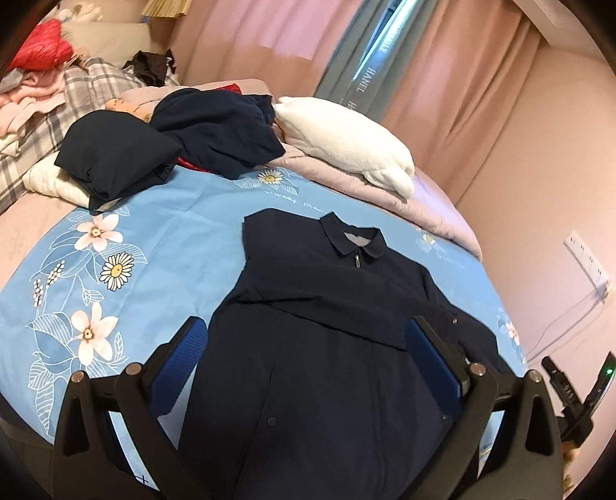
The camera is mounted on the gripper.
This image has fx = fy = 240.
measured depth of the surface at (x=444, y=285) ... 24 in
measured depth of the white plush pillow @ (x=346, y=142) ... 27 in
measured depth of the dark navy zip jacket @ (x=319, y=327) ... 14 in
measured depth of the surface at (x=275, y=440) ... 8 in
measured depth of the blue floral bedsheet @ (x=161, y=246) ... 13 in
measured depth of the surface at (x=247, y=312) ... 13 in
